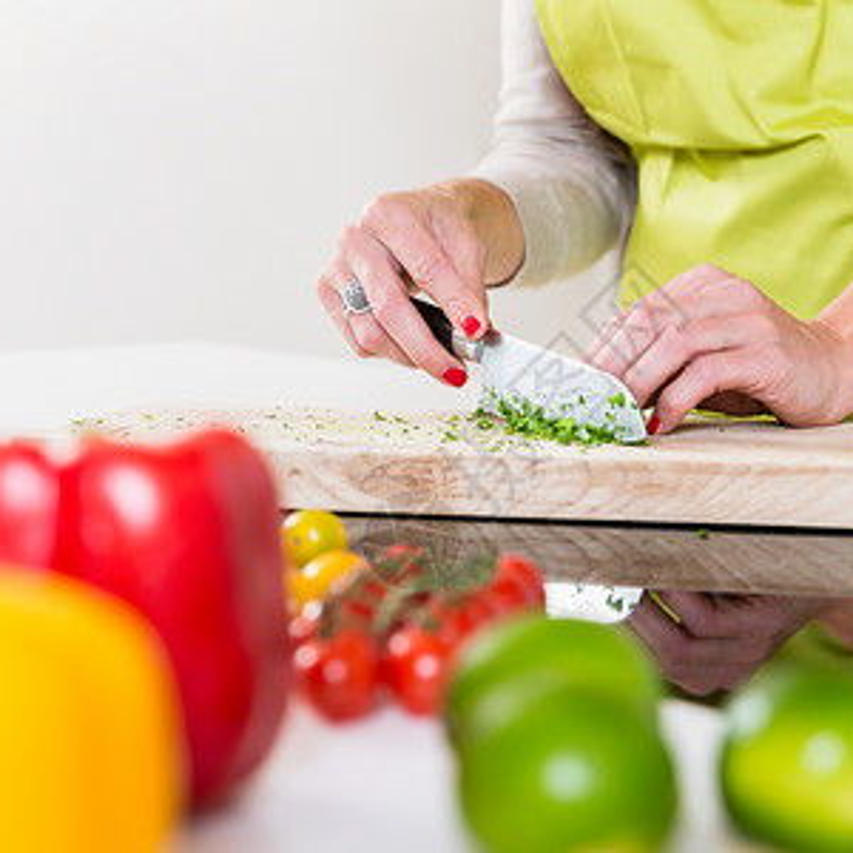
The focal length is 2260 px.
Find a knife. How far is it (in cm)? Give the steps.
Pixel: (541, 379)
Endpoints: (413, 302), (644, 425)
Apparent span = sqrt((644 - 413)^2 + (425 - 302)^2) = 262 px
Actual span ≈ 13.1 cm
Distance = focal length * actual span / apparent span = 2260 * 13.1 / 262 = 113.0 cm
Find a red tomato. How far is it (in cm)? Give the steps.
Pixel: (339, 675)
Endpoints: (328, 638), (353, 717)
Apparent span = sqrt((353 - 328)^2 + (717 - 638)^2) = 83 px
Actual span ≈ 2.6 cm
Distance = focal length * actual span / apparent span = 2260 * 2.6 / 83 = 70.8 cm
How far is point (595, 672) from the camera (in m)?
0.63
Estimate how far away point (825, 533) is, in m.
1.03
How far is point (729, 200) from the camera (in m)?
1.30
